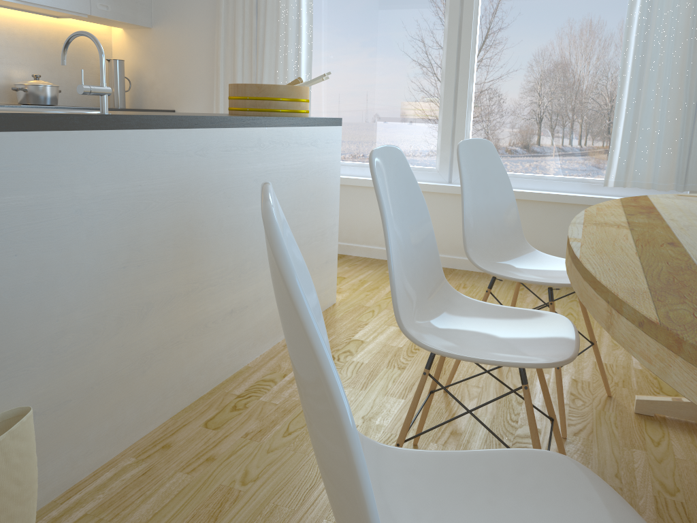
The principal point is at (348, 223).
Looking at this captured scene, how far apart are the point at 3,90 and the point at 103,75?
2813mm

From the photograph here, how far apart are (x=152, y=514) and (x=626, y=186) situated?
296 cm

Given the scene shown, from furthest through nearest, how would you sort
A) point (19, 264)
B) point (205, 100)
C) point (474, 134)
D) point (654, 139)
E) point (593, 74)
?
point (205, 100) > point (474, 134) > point (593, 74) > point (654, 139) > point (19, 264)

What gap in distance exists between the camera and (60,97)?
14.1 ft

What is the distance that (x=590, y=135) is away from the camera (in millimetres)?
3595

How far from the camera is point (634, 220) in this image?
1560mm

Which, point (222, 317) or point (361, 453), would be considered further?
point (222, 317)

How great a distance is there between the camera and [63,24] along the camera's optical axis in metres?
4.26

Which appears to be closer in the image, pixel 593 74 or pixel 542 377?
pixel 542 377

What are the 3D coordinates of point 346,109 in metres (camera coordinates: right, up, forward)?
(-0.01, 0.78, 4.15)

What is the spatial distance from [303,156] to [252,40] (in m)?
1.86

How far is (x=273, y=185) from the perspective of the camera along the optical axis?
2.39 m

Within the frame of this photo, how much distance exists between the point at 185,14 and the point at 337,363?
312 centimetres

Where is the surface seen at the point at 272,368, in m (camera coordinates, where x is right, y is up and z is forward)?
(-0.29, -0.56, 2.32)

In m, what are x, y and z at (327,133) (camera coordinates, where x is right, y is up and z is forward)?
(-0.10, 0.42, 2.83)

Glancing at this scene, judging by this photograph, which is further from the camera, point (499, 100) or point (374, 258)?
point (374, 258)

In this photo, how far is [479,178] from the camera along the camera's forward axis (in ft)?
7.26

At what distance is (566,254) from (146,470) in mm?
1234

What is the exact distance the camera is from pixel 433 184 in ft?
12.7

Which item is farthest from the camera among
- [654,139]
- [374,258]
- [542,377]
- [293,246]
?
[374,258]

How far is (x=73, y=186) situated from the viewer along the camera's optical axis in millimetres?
1464

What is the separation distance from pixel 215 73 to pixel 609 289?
3838 mm

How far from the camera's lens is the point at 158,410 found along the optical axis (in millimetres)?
1861
